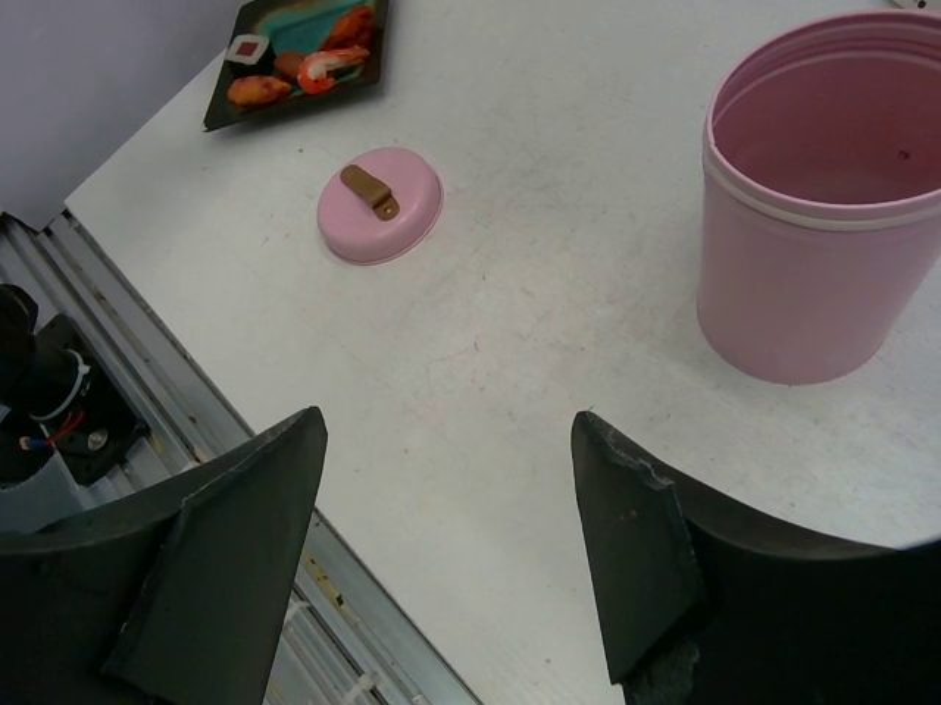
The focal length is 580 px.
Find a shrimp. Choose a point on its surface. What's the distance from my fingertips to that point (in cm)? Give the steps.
Where the fingertips would meet: at (446, 425), depth ≈ 14.9 cm
Shrimp: at (315, 80), depth ≈ 55.8 cm
Forward = object depth - fingertip depth = 55.8 - 14.9 = 40.9 cm
Right of the fingertips ≈ -14.6 cm
Down from the fingertips ≈ -29.1 cm
Distance = √(forward² + right² + down²) = √(40.9² + (-14.6)² + (-29.1)²) = 52.3 cm
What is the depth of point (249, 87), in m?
0.586
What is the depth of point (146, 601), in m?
0.069
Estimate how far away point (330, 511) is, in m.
0.390
